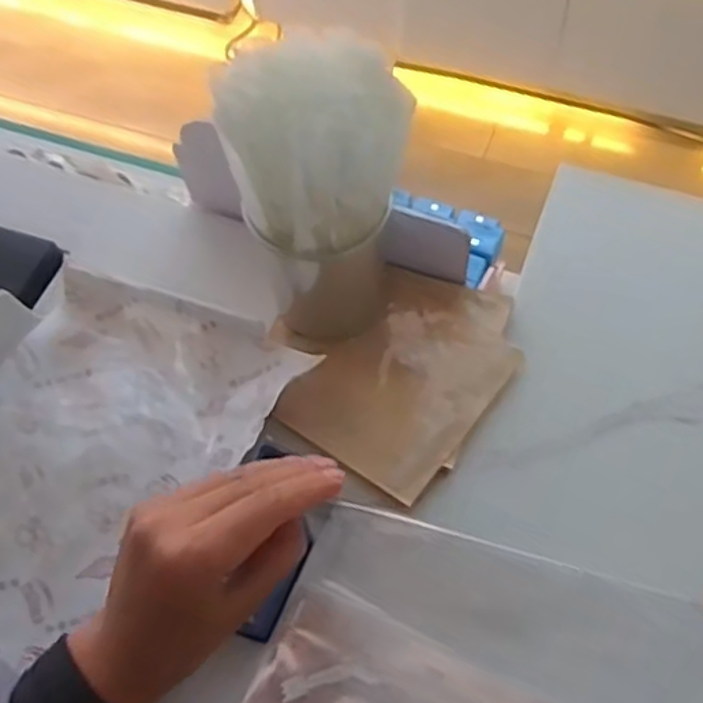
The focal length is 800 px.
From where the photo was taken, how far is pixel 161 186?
3.406 feet

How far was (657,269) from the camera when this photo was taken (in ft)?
2.51

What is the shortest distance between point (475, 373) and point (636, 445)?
5.81 inches

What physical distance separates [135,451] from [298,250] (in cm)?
21.7

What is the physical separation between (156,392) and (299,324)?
140 mm

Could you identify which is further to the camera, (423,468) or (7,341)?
(7,341)

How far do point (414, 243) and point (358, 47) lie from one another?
19.5cm

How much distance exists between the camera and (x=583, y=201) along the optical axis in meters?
0.80

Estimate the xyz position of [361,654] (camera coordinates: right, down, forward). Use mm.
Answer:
(7, 230, 593)

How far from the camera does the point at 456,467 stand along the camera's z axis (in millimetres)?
655

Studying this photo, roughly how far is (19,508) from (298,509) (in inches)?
15.10

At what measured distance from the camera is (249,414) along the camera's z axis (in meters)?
0.65

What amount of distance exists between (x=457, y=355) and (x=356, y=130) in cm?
25.6

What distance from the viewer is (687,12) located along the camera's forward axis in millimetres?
1836

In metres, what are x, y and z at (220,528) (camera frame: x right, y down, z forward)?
(-0.055, 0.075, 0.332)

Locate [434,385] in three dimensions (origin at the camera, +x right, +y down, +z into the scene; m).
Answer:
(0.073, 0.032, 0.702)

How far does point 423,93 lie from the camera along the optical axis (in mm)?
2203

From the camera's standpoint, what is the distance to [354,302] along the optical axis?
713 millimetres

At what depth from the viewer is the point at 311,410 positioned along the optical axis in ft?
2.27
